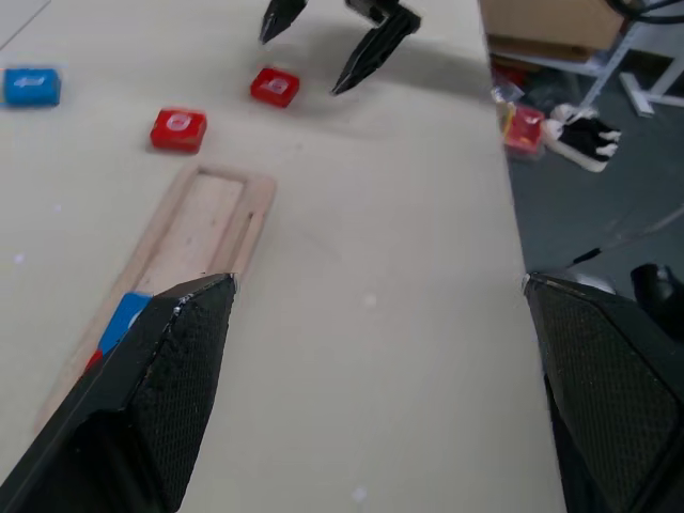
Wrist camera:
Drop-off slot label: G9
So how far is the tray located at 202,229 from point 550,359? Answer: 191mm.
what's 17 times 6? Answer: 17 times 6 is 102.
the depth at the tray located at 202,229? Answer: 232mm.
Could you figure out which of point 550,359 and point 19,125 is farther away? Answer: Point 19,125.
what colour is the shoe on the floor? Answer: Black and white
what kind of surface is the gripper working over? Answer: A pale tabletop
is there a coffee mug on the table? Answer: No, no mug there
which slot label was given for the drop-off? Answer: G9
